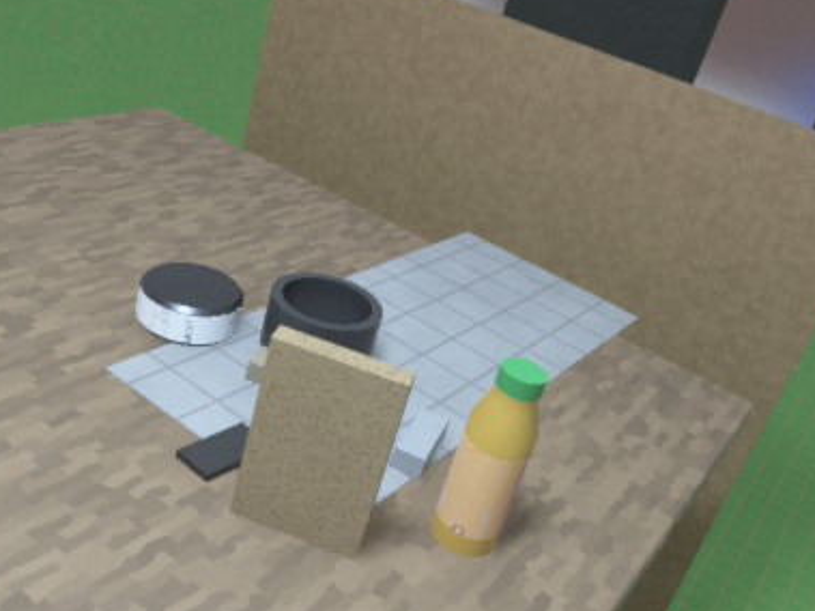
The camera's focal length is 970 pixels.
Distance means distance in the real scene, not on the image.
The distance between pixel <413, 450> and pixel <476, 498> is 0.086m.
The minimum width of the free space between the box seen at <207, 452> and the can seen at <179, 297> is 0.104m.
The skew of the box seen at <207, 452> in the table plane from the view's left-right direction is 52°.
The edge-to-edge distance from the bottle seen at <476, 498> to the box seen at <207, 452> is 0.120m.
